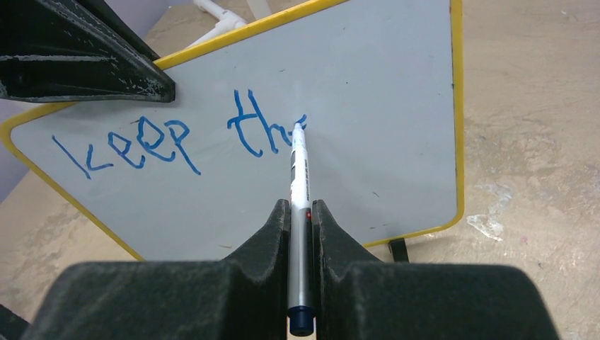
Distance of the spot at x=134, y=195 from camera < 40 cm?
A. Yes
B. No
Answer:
A
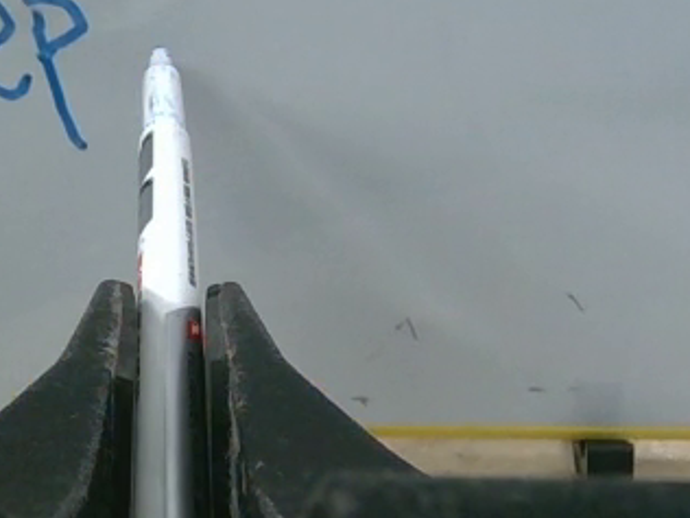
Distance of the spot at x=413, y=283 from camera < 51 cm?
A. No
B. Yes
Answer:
B
